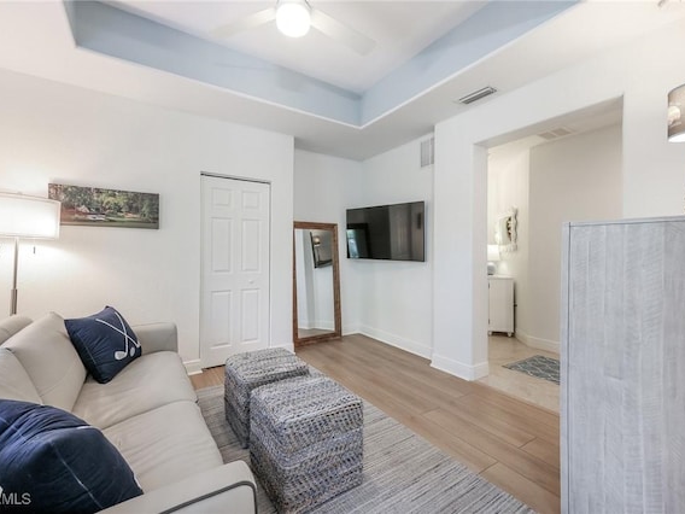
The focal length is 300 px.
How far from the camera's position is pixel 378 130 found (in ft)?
11.7

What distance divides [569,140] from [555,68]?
1.95 meters

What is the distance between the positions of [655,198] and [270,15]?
2.66 meters

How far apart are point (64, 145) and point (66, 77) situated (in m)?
0.54

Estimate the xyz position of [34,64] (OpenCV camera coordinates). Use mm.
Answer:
(-2376, -1480, 2218)

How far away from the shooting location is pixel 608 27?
1916mm

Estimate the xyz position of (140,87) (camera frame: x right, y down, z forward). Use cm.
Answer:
(-177, -148, 254)

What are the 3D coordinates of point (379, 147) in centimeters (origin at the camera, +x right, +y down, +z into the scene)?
(51, -152, 416)

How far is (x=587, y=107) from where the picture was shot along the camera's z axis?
7.39ft

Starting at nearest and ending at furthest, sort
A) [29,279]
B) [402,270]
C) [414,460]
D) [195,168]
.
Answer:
[414,460]
[29,279]
[195,168]
[402,270]

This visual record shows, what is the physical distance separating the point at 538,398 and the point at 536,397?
22mm

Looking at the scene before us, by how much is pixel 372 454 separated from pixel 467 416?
36.6 inches

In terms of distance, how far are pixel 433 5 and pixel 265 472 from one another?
3.28 metres

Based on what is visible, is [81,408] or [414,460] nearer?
[81,408]

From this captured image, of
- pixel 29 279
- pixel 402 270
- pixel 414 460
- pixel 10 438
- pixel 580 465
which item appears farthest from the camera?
pixel 402 270

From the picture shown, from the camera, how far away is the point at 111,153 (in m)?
2.66

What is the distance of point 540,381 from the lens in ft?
9.84

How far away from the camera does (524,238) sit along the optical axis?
445 cm

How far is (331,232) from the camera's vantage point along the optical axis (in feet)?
14.9

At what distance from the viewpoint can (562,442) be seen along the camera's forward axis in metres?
1.39

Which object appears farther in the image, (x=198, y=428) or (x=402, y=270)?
(x=402, y=270)

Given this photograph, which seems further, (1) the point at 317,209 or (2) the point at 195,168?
(1) the point at 317,209

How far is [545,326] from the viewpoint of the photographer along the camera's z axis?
13.1ft
